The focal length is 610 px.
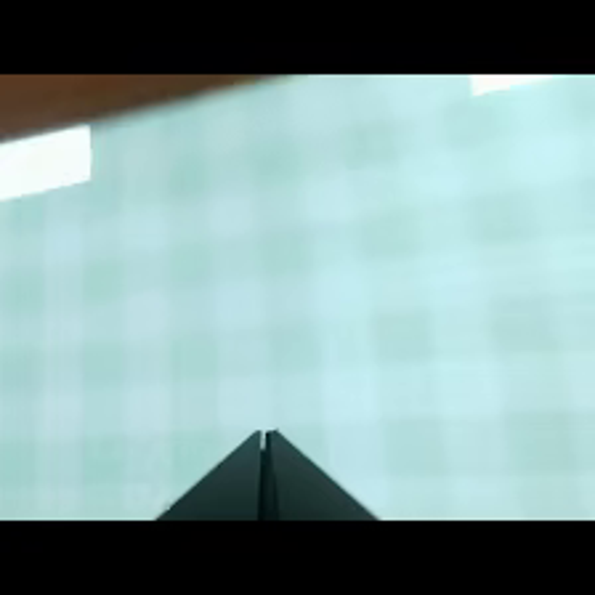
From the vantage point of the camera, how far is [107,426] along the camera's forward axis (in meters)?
0.501

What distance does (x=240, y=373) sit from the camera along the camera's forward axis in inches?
18.89

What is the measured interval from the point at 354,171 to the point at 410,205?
5.6 cm

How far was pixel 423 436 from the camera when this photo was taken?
42.6cm

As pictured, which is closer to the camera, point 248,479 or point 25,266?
point 248,479

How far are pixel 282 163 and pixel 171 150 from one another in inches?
4.21

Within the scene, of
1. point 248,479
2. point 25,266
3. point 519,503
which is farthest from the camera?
point 25,266

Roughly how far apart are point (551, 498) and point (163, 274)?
336mm

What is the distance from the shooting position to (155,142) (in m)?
0.552

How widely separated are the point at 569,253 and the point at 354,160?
0.176 meters

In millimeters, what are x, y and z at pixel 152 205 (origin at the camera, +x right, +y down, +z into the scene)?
(-94, -111, 540)

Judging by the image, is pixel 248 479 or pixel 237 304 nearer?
pixel 248 479

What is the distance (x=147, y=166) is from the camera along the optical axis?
0.552 metres

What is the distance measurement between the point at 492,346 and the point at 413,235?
10.3 centimetres

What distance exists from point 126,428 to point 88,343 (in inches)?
3.31

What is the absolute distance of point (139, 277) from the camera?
1.725 ft

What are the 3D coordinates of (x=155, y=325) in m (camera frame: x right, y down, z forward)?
(-0.086, -0.004, 0.511)

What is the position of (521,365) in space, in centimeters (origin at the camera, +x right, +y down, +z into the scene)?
(18.1, 2.4, 41.8)

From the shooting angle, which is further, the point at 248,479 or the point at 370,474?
the point at 370,474

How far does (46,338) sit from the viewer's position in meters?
0.539

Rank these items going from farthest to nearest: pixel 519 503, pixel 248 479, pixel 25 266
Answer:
pixel 25 266
pixel 519 503
pixel 248 479

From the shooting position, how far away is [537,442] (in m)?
0.405

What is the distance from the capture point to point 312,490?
0.146 m
